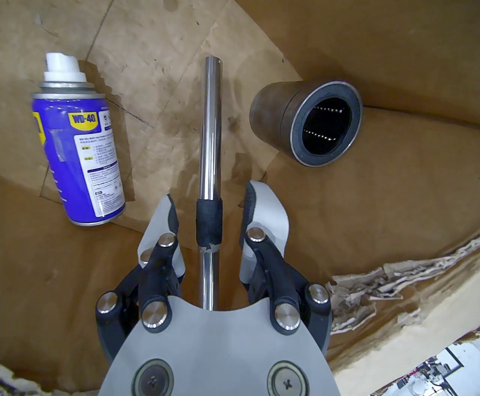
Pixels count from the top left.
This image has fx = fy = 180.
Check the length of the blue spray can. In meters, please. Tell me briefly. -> 0.12 m end to end.
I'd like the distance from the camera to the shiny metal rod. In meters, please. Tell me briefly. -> Roughly 0.10 m from the viewpoint.
